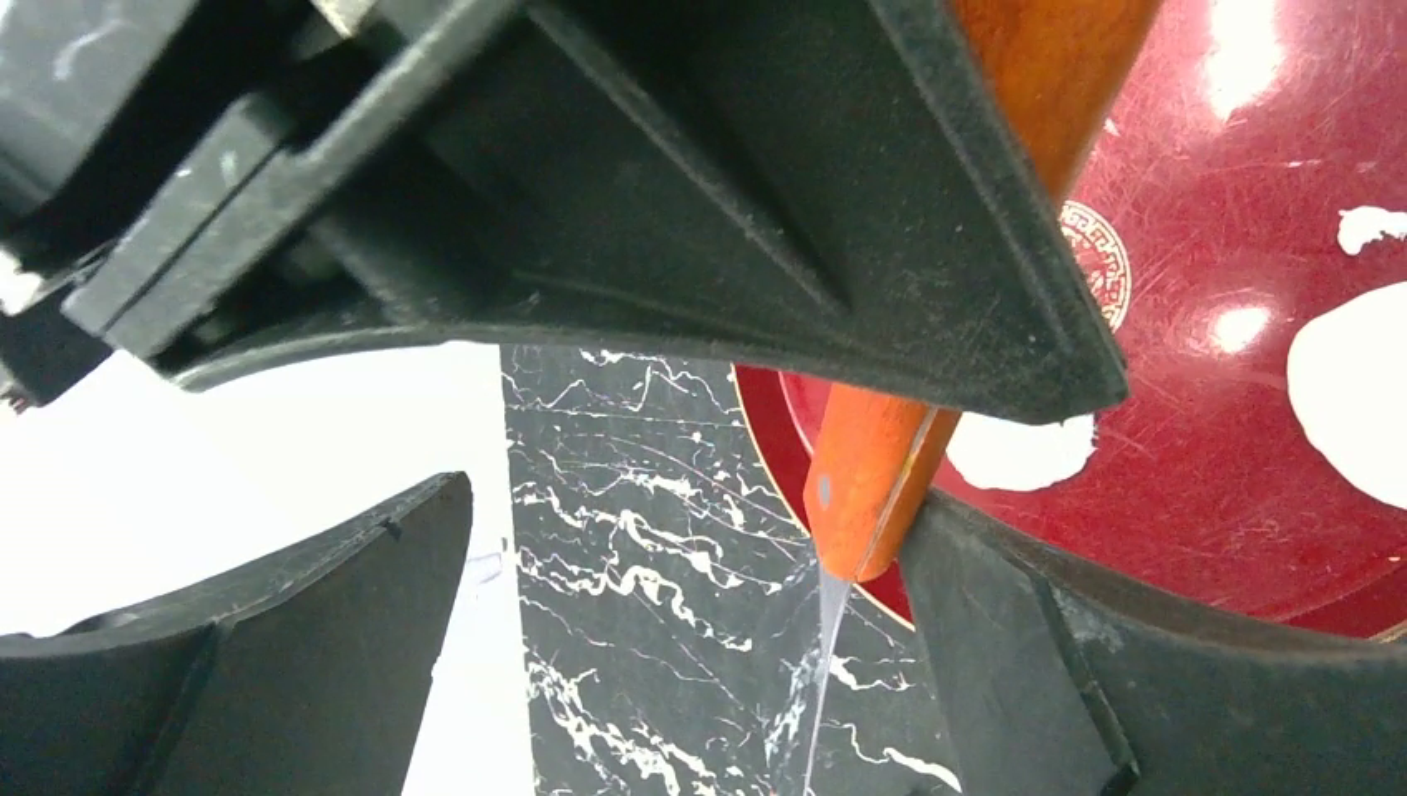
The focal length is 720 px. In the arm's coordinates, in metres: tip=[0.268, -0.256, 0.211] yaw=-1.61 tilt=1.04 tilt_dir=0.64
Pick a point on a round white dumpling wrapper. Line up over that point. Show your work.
Round white dumpling wrapper: at (1346, 368)
Going straight down, the gripper lands at: (1049, 402)
Gap right in the image ≈ 0.087 m
Gap up in the image ≈ 0.020 m
Image right, in the arm's axes = (cos(yaw), sin(yaw)) = (cos(-1.61), sin(-1.61)) = (-0.039, -0.999)
Image up, in the arm's axes = (-sin(yaw), cos(yaw)) = (0.999, -0.039)
Move = gap right * image right + gap up * image up = 0.087 * (-0.039, -0.999) + 0.020 * (0.999, -0.039) = (0.017, -0.088) m
Target = tip + move = (0.268, -0.256) + (0.017, -0.088) = (0.285, -0.344) m
Distance to move = sqrt(0.017^2 + (-0.088)^2) = 0.090 m
Lined up before the move (within 0.02 m)? 0.090 >= 0.02, so no
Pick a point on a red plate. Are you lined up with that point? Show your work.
Red plate: at (1253, 141)
Going straight down, the gripper lands at: (1049, 402)
Gap right in the image ≈ 0.058 m
Gap up in the image ≈ 0.090 m
Image right, in the arm's axes = (cos(yaw), sin(yaw)) = (cos(-1.61), sin(-1.61)) = (-0.039, -0.999)
Image up, in the arm's axes = (-sin(yaw), cos(yaw)) = (0.999, -0.039)
Move = gap right * image right + gap up * image up = 0.058 * (-0.039, -0.999) + 0.090 * (0.999, -0.039) = (0.088, -0.061) m
Target = tip + move = (0.268, -0.256) + (0.088, -0.061) = (0.356, -0.317) m
Distance to move = sqrt(0.088^2 + (-0.061)^2) = 0.107 m
Lined up (within 0.02 m)? 0.107 >= 0.02, so no
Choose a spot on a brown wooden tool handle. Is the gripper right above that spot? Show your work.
Brown wooden tool handle: at (1052, 45)
Going straight down, the gripper lands at: (1049, 402)
Gap right in the image ≈ 0.080 m
Gap up in the image ≈ 0.062 m
Image right, in the arm's axes = (cos(yaw), sin(yaw)) = (cos(-1.61), sin(-1.61)) = (-0.039, -0.999)
Image up, in the arm's axes = (-sin(yaw), cos(yaw)) = (0.999, -0.039)
Move = gap right * image right + gap up * image up = 0.080 * (-0.039, -0.999) + 0.062 * (0.999, -0.039) = (0.059, -0.082) m
Target = tip + move = (0.268, -0.256) + (0.059, -0.082) = (0.327, -0.338) m
Distance to move = sqrt(0.059^2 + (-0.082)^2) = 0.101 m
Lined up (within 0.02 m)? 0.101 >= 0.02, so no
